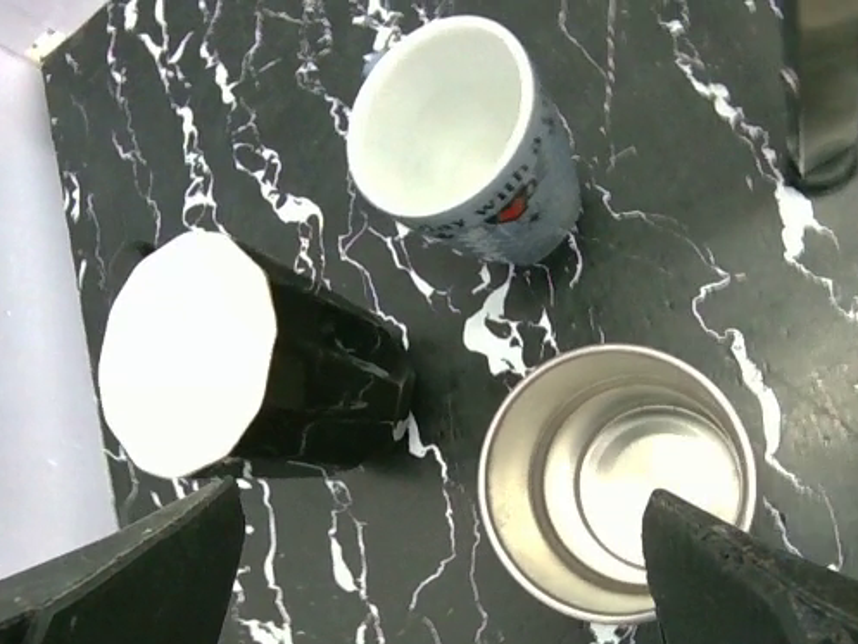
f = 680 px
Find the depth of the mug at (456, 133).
22.0cm
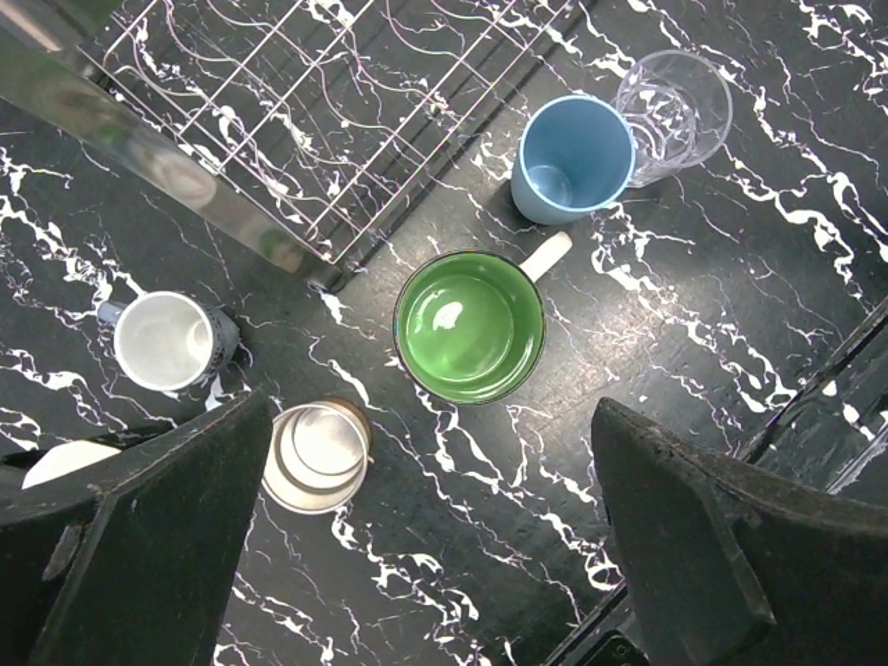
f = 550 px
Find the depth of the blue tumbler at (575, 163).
43.2cm
